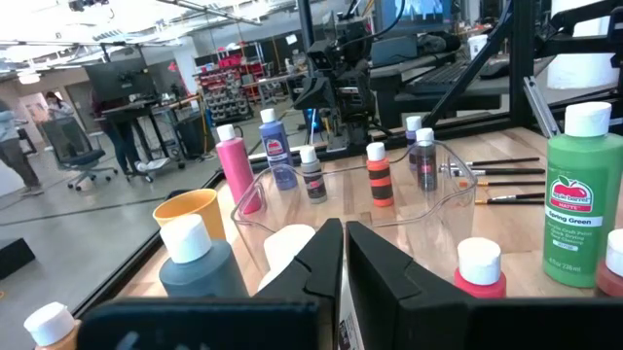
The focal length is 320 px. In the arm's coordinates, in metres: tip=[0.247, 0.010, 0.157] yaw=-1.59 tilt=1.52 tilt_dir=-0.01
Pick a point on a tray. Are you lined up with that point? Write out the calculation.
Tray: pixel (424, 224)
Spot straight below the gripper: below the image
Gap right in the image ≈ 0.074 m
Gap up in the image ≈ 0.175 m
Image right, in the arm's axes = (cos(yaw), sin(yaw)) = (cos(-1.59), sin(-1.59)) = (-0.019, -1.000)
Image up, in the arm's axes = (-sin(yaw), cos(yaw)) = (1.000, -0.019)
Move = gap right · image right + gap up · image up = 0.074 · (-0.019, -1.000) + 0.175 · (1.000, -0.019) = (0.174, -0.077) m
New position = tip + move = (0.247, 0.010) + (0.174, -0.077) = (0.421, -0.067) m
Distance to move = √(0.174² + (-0.077)²) = 0.190 m
Lined up (within 0.02 m)? 0.190 ≥ 0.02, so no
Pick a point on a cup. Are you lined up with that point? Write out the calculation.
Cup: pixel (171, 209)
Spot straight below the gripper: below the image
Gap right in the image ≈ -0.226 m
Gap up in the image ≈ 0.273 m
Image right, in the arm's axes = (cos(yaw), sin(yaw)) = (cos(-1.59), sin(-1.59)) = (-0.019, -1.000)
Image up, in the arm's axes = (-sin(yaw), cos(yaw)) = (1.000, -0.019)
Move = gap right · image right + gap up · image up = -0.226 · (-0.019, -1.000) + 0.273 · (1.000, -0.019) = (0.277, 0.221) m
New position = tip + move = (0.247, 0.010) + (0.277, 0.221) = (0.524, 0.231) m
Distance to move = √(0.277² + 0.221²) = 0.354 m
Lined up (within 0.02 m)? 0.354 ≥ 0.02, so no
